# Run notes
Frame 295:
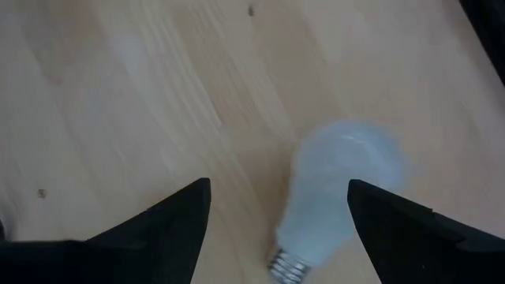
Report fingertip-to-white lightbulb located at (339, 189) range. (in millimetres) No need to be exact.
I estimate 54 millimetres.

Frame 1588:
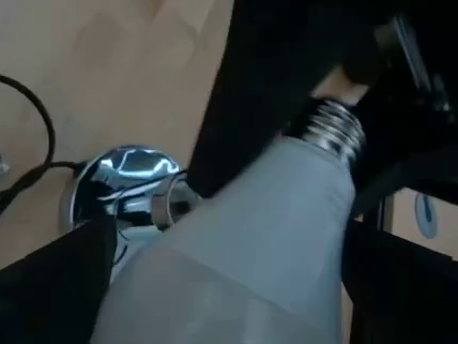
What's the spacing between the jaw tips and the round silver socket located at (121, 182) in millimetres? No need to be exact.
Something like 151 millimetres.

